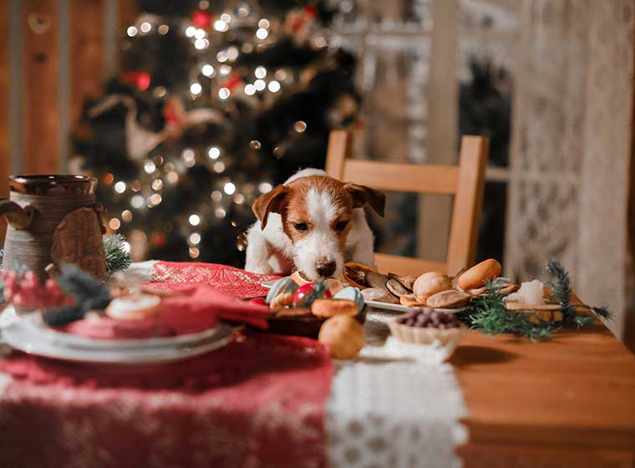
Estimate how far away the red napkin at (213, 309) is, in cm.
81.1
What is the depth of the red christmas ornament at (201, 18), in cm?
294.9
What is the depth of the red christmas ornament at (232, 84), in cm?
290.0
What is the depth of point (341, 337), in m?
0.81
